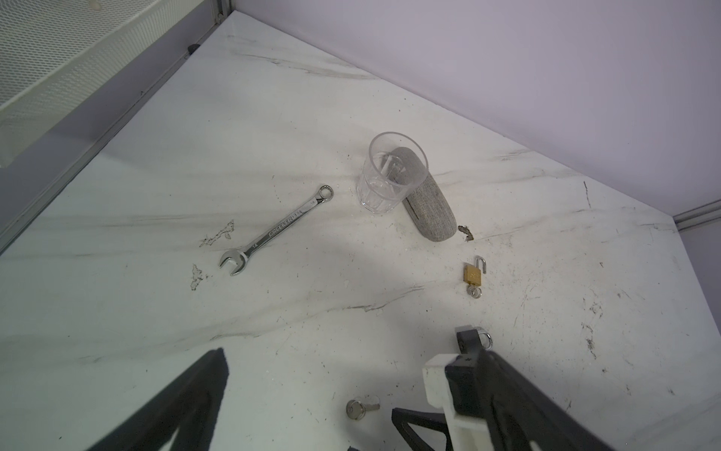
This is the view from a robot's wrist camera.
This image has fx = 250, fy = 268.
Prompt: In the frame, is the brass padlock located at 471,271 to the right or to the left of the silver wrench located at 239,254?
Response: right

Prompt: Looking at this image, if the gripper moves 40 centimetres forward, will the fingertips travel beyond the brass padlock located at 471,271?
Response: yes

